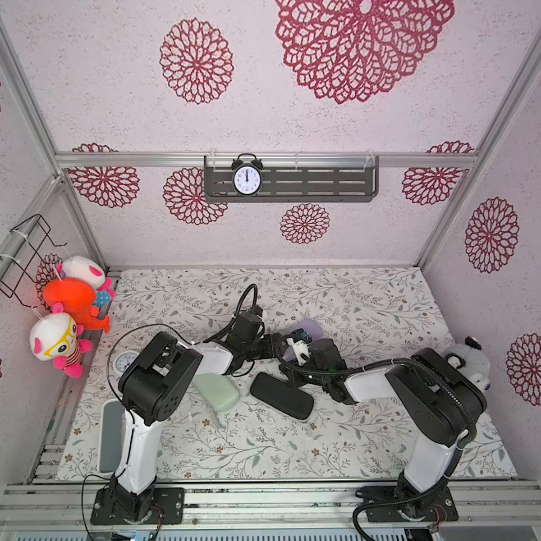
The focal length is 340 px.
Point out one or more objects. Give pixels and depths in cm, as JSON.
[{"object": "white pink plush doll", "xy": [77, 267], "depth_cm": 96.1}, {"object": "striped plush doll with glasses", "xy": [54, 336], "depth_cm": 81.3}, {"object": "orange plush toy", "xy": [67, 295], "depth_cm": 91.6}, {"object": "black alarm clock", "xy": [247, 180], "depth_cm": 92.0}, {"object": "grey tray", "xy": [111, 415], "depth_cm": 84.2}]
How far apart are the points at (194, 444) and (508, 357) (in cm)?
84.7
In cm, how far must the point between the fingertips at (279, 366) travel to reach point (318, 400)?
14.2
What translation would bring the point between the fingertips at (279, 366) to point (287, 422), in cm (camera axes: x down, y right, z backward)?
12.7, 1.4, 9.6
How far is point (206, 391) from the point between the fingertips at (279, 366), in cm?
22.0
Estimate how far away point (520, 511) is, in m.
0.755
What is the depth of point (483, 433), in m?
0.862
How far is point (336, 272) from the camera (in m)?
1.239
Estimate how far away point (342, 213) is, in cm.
112.2
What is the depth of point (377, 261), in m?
1.281
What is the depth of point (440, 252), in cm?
118.6
